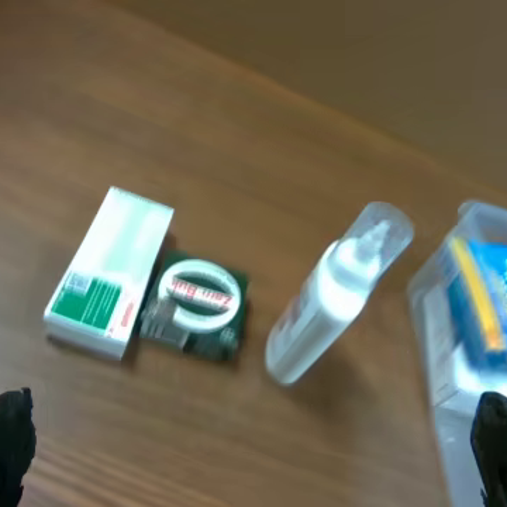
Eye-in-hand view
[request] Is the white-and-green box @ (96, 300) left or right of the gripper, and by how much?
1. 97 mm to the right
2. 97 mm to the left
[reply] 2. 97 mm to the left
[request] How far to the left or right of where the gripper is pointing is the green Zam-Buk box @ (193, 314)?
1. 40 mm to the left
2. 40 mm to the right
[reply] 1. 40 mm to the left
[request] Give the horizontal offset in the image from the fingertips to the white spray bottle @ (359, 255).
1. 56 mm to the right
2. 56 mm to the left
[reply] 1. 56 mm to the right
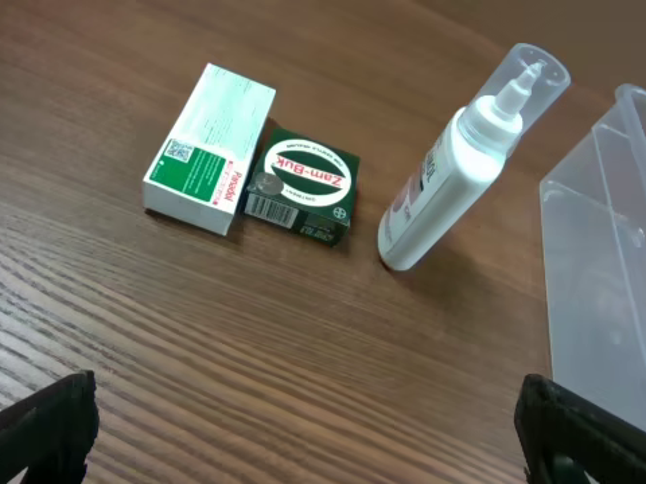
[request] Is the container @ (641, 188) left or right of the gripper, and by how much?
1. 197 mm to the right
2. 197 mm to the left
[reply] 1. 197 mm to the right
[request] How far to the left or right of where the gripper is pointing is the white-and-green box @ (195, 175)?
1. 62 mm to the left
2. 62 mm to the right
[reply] 1. 62 mm to the left
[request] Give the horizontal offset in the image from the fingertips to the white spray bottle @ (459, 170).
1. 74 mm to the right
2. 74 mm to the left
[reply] 1. 74 mm to the right
